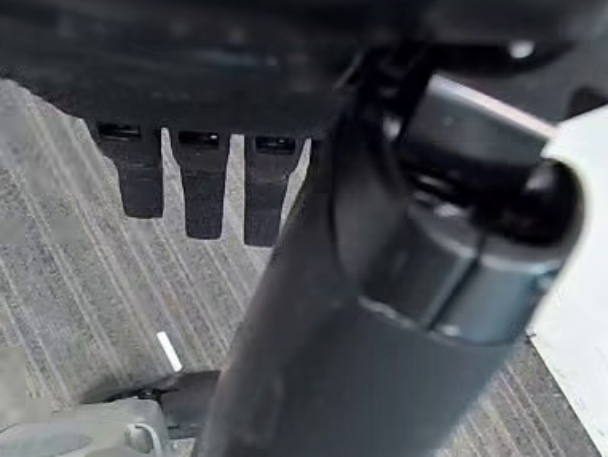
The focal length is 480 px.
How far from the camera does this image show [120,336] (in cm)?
63.4

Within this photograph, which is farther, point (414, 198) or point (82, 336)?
point (82, 336)

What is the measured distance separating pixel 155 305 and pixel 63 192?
0.668 feet

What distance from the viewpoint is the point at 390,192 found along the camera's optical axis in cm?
5.2

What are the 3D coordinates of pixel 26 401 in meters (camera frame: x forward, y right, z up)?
(0.592, -0.352, -0.219)

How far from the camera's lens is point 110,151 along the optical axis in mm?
114

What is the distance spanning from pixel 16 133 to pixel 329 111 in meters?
0.723

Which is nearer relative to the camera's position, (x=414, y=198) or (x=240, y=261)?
(x=414, y=198)

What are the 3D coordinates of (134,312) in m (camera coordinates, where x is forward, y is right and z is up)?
(0.645, -0.231, -0.114)

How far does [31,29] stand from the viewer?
47 millimetres

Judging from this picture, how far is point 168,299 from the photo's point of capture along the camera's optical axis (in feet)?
2.161

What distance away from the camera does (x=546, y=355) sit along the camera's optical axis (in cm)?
78.2

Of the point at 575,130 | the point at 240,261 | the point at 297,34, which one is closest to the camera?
the point at 297,34

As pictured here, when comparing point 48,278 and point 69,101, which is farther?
point 48,278

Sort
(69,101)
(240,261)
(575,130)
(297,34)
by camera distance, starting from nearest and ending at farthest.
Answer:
(297,34)
(69,101)
(575,130)
(240,261)

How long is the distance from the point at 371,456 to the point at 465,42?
52 millimetres

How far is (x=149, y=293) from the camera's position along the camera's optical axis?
2.148ft

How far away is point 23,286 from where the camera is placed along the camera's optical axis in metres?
0.620

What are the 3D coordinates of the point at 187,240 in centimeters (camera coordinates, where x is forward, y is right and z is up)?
(68.4, -16.8, -1.7)

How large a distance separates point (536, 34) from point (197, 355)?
2.144 ft

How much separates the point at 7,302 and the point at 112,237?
0.155 m

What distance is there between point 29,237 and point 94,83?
671 mm

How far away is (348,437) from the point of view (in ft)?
0.206
